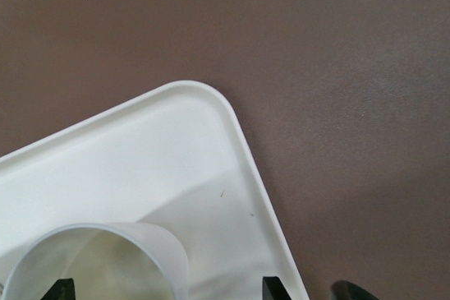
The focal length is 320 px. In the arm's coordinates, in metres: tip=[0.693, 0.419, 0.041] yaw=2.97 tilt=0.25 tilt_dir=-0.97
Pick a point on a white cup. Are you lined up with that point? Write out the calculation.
White cup: pixel (127, 268)
Where the gripper would land: (175, 272)
Error right in the picture ≈ -0.035 m
Error up in the picture ≈ -0.003 m
Picture right, in the arm's axes = (cos(yaw), sin(yaw)) = (cos(2.97), sin(2.97)) = (-0.985, 0.171)
Picture up, in the arm's axes = (-sin(yaw), cos(yaw)) = (-0.171, -0.985)
Move = error right × picture right + error up × picture up = -0.035 × (-0.985, 0.171) + (-0.003) × (-0.171, -0.985) = (0.035, -0.003) m
New position = tip + move = (0.693, 0.419) + (0.035, -0.003) = (0.728, 0.416) m
Length of the move = √(0.035² + (-0.003)²) = 0.035 m
Lined up (within 0.02 m)? 0.035 ≥ 0.02, so no
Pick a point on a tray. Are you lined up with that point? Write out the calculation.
Tray: pixel (164, 159)
Where the gripper would land: (175, 272)
Error right in the picture ≈ -0.011 m
Error up in the picture ≈ 0.067 m
Picture right, in the arm's axes = (cos(yaw), sin(yaw)) = (cos(2.97), sin(2.97)) = (-0.985, 0.171)
Picture up, in the arm's axes = (-sin(yaw), cos(yaw)) = (-0.171, -0.985)
Move = error right × picture right + error up × picture up = -0.011 × (-0.985, 0.171) + 0.067 × (-0.171, -0.985) = (-0.001, -0.068) m
New position = tip + move = (0.693, 0.419) + (-0.001, -0.068) = (0.692, 0.351) m
Length of the move = √((-0.001)² + (-0.068)²) = 0.068 m
Lined up (within 0.02 m)? 0.068 ≥ 0.02, so no
